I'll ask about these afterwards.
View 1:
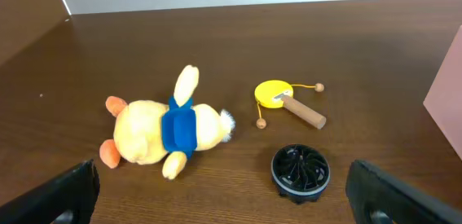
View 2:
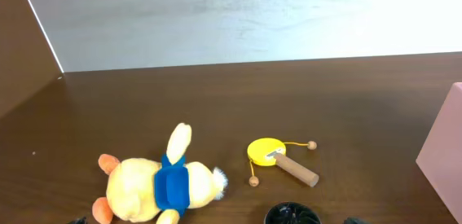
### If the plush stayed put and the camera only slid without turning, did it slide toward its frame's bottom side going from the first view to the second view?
No

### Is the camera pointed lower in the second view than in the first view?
No

